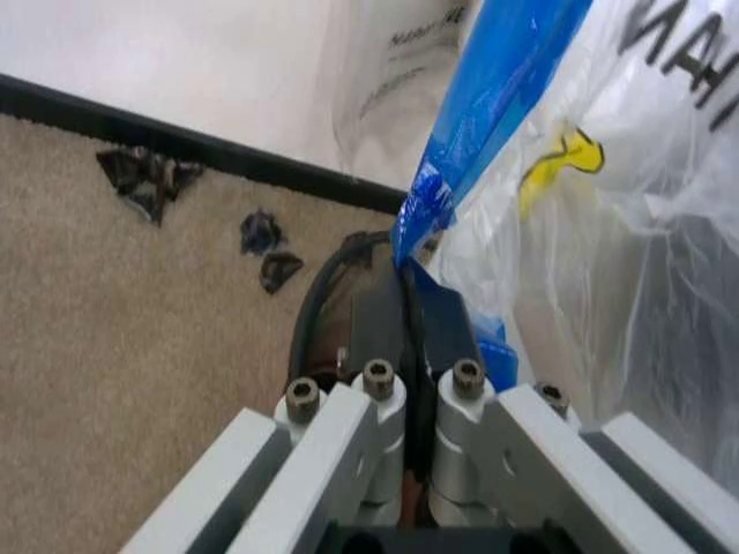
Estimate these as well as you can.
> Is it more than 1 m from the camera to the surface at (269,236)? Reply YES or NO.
NO
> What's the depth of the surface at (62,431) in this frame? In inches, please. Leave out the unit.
15.6
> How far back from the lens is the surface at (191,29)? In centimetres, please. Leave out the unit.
41.9
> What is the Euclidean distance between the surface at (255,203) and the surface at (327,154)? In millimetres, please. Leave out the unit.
126
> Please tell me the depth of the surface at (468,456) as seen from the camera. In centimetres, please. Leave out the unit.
8.5
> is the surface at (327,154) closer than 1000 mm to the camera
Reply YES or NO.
YES
